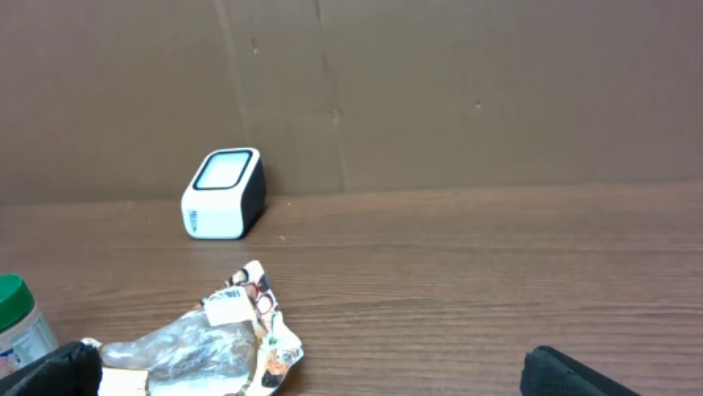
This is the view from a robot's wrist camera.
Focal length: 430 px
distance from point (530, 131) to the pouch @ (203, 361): 47.2 cm.
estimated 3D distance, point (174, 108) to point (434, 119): 40.1 cm.
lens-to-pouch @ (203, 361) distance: 32.3 cm.
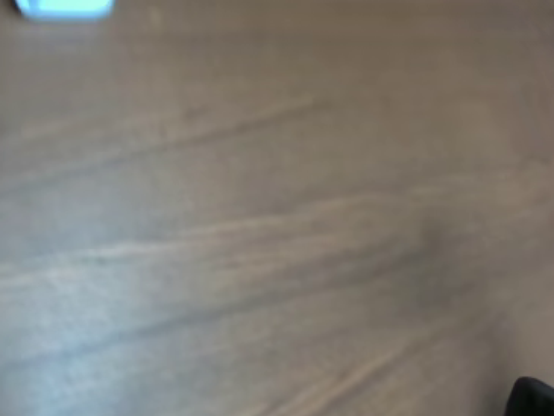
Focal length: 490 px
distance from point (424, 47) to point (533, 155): 21.5 cm.
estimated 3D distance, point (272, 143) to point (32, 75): 23.8 cm.
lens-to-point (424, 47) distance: 70.5 cm.
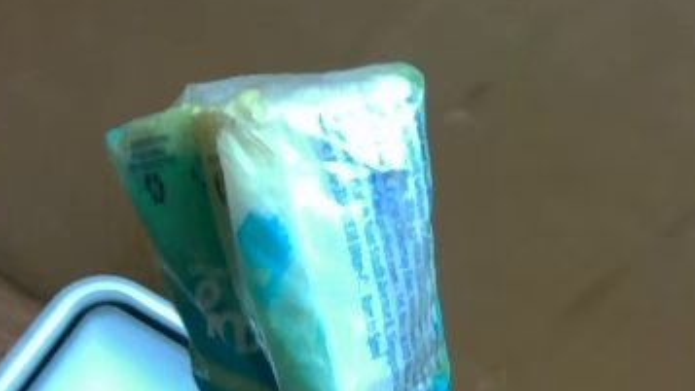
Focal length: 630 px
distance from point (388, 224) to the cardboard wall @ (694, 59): 18.0 cm.
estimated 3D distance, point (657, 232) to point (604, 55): 7.9 cm.
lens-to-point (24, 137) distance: 29.9 cm.
